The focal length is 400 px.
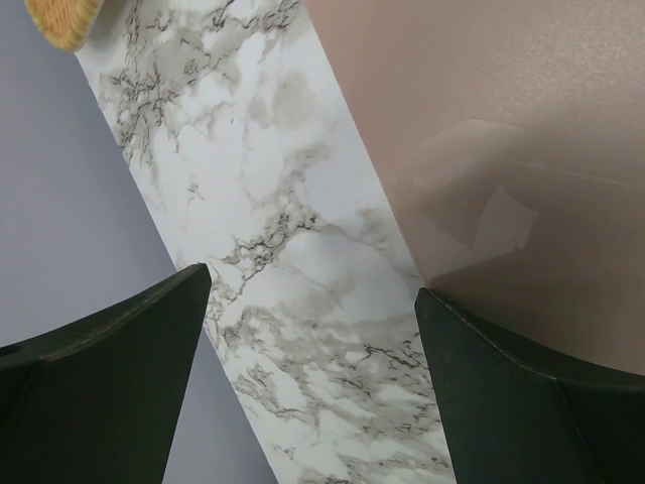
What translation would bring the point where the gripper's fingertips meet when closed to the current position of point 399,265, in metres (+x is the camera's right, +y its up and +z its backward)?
(0.036, 0.011, -0.006)

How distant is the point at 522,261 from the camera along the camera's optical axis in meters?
0.12

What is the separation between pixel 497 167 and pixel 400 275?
0.188 feet

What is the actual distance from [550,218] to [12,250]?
34.6 cm

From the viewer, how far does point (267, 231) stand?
21.0cm

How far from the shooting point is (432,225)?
0.14 m

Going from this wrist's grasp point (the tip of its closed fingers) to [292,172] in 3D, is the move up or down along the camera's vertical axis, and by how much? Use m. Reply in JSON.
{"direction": "up", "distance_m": 0.053}

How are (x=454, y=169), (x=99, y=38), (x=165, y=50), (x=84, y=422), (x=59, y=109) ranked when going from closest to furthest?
(x=84, y=422), (x=454, y=169), (x=165, y=50), (x=99, y=38), (x=59, y=109)

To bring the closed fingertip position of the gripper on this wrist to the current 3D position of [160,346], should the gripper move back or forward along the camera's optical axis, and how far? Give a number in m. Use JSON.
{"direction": "back", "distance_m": 0.037}

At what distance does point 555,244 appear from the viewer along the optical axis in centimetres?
11.2

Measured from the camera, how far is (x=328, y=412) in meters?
0.23

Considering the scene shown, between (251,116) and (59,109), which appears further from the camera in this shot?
(59,109)

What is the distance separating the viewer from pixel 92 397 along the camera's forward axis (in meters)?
0.08

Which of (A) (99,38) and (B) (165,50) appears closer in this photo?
(B) (165,50)

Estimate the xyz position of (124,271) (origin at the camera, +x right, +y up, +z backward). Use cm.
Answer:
(-16.8, -2.1, -32.9)

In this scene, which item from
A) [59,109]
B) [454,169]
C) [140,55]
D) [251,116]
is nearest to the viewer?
[454,169]

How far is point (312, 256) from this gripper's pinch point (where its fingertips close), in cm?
4.5

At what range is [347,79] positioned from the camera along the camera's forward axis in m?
0.14

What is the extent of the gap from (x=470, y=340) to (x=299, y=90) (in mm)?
118

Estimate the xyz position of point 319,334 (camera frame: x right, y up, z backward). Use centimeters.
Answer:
(-0.3, -4.6, -21.0)

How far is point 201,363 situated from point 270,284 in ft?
0.51

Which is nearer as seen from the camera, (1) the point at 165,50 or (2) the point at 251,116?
(2) the point at 251,116

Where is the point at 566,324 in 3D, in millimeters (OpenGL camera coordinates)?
(73, -23, -118)

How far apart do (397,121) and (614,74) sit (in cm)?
6.1

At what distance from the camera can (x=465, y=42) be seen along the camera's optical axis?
0.364 feet

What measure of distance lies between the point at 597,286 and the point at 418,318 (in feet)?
0.19

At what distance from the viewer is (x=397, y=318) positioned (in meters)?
0.17
